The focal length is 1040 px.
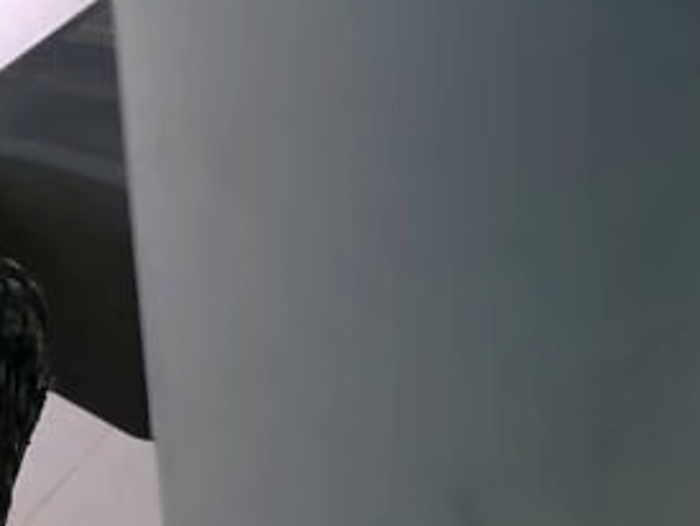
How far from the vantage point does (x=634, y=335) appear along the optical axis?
4.8 cm

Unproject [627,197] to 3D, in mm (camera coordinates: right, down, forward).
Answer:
(11, -3, 45)

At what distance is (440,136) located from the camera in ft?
0.14

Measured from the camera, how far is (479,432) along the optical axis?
0.05 meters

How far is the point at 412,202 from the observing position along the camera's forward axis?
44mm

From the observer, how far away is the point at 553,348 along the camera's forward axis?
48mm

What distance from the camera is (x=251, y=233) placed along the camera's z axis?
46 millimetres

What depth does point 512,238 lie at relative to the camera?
45mm

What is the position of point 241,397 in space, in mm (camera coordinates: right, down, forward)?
(-5, 7, 50)

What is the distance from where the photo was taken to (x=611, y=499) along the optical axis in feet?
0.17

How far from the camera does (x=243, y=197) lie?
45mm

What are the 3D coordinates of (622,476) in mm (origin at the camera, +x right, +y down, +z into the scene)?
(13, 10, 52)
